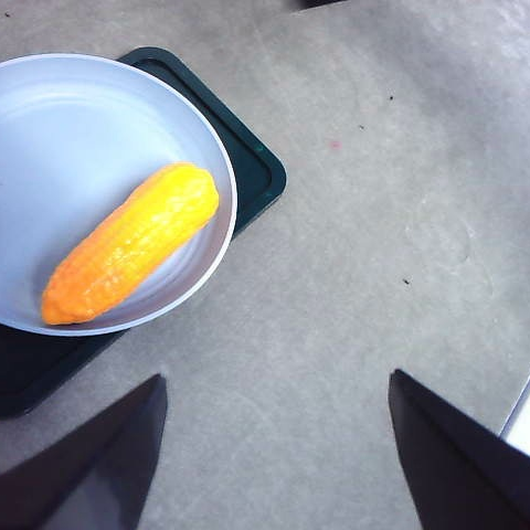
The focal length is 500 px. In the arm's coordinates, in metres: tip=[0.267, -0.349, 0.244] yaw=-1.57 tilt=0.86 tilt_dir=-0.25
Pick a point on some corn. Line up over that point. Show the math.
Corn: pixel (130, 244)
Going straight down, the gripper lands at: (188, 469)
Gap right in the picture ≈ -0.049 m
Gap up in the picture ≈ 0.115 m
Picture right, in the arm's axes = (cos(yaw), sin(yaw)) = (cos(-1.57), sin(-1.57)) = (0.001, -1.000)
Picture up, in the arm's axes = (-sin(yaw), cos(yaw)) = (1.000, 0.001)
Move = gap right × picture right + gap up × picture up = -0.049 × (0.001, -1.000) + 0.115 × (1.000, 0.001) = (0.115, 0.049) m
Goal = tip + move = (0.267, -0.349) + (0.115, 0.049) = (0.382, -0.300) m
Length of the move = √(0.115² + 0.049²) = 0.125 m
Already lined up (within 0.02 m)? 0.125 ≥ 0.02, so no
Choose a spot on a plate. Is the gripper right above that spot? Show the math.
Plate: pixel (19, 145)
Going straight down, the gripper lands at: (188, 469)
Gap right in the picture ≈ -0.129 m
Gap up in the picture ≈ 0.195 m
Picture right, in the arm's axes = (cos(yaw), sin(yaw)) = (cos(-1.57), sin(-1.57)) = (0.001, -1.000)
Picture up, in the arm's axes = (-sin(yaw), cos(yaw)) = (1.000, 0.001)
Move = gap right × picture right + gap up × picture up = -0.129 × (0.001, -1.000) + 0.195 × (1.000, 0.001) = (0.195, 0.129) m
Goal = tip + move = (0.267, -0.349) + (0.195, 0.129) = (0.462, -0.220) m
Length of the move = √(0.195² + 0.129²) = 0.234 m
Lined up (within 0.02 m)? 0.234 ≥ 0.02, so no
